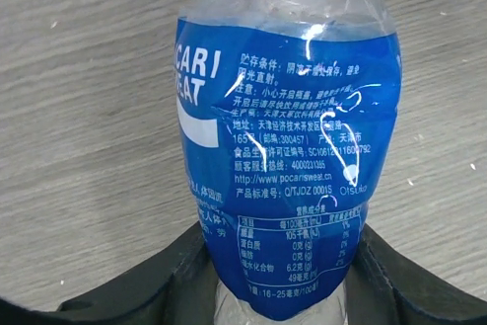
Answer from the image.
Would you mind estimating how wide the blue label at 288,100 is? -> From the image, the width of the blue label at 288,100 is estimated at 4.8 cm.
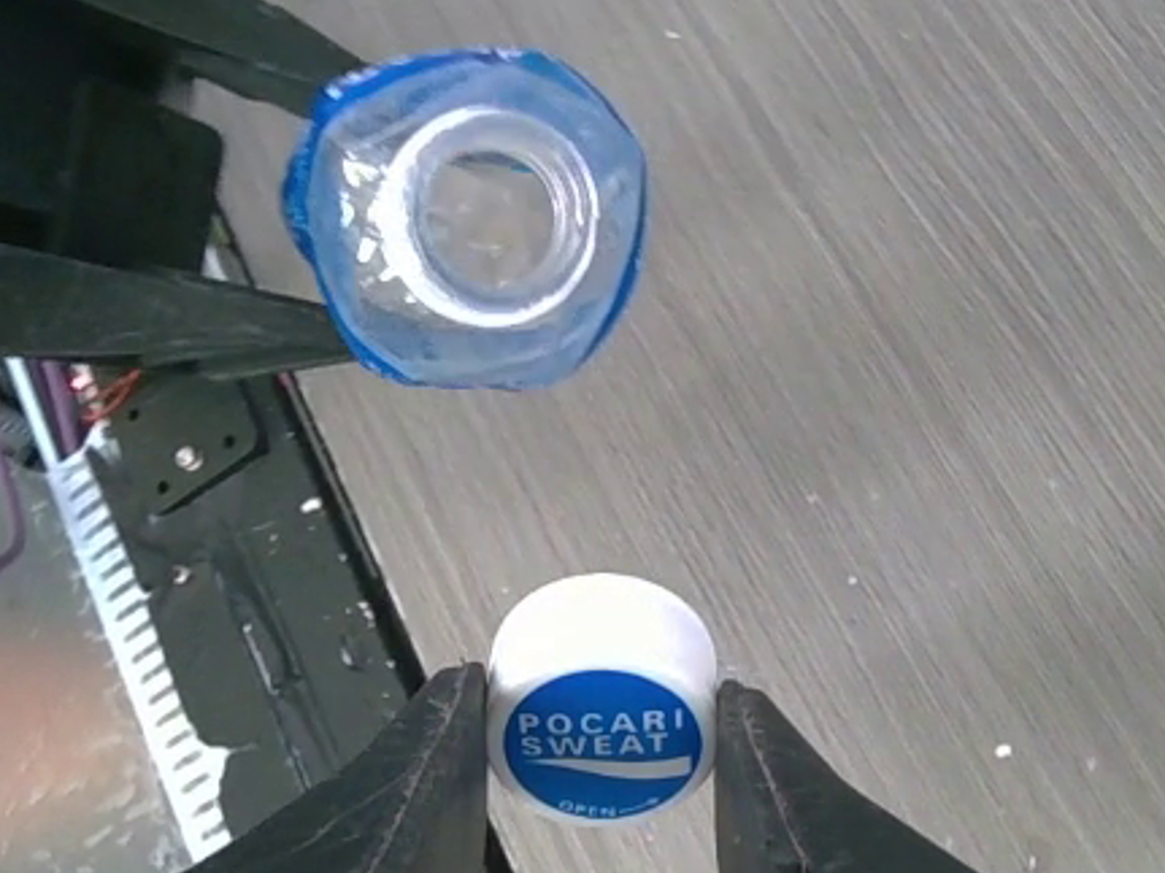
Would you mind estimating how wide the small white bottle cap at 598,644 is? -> From the image, the width of the small white bottle cap at 598,644 is estimated at 2.6 cm.
